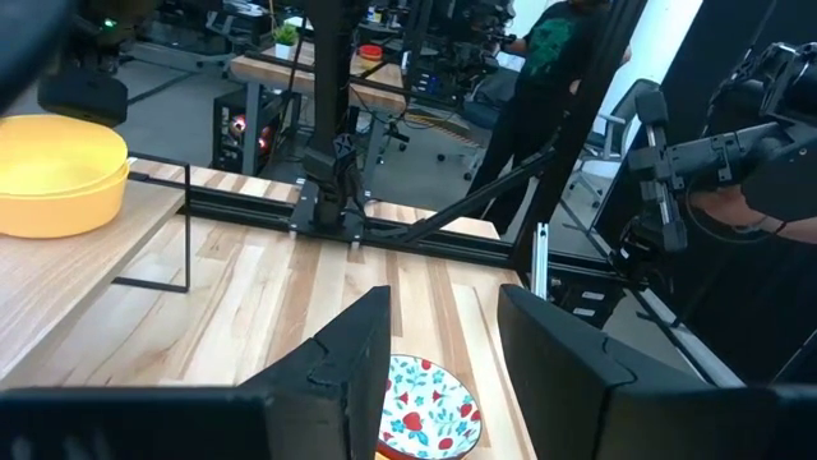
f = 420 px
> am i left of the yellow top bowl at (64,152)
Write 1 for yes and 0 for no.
0
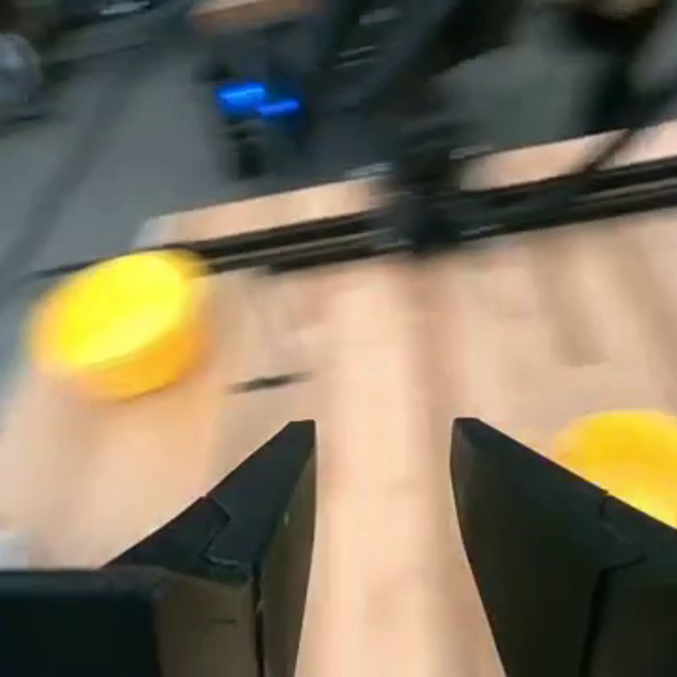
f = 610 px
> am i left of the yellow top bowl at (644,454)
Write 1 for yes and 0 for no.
1
